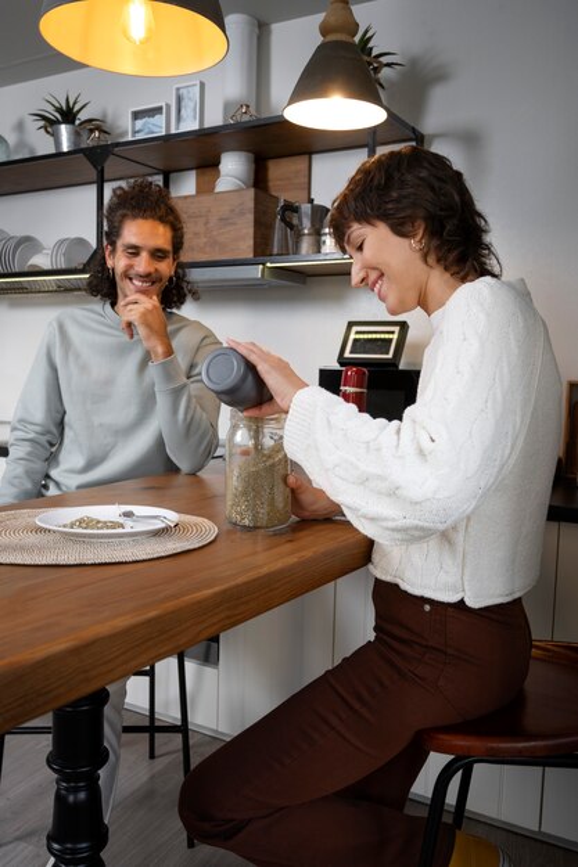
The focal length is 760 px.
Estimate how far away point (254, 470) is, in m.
1.15
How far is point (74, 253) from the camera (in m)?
3.34
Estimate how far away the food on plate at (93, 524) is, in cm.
105.8
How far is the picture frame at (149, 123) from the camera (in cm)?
334.2
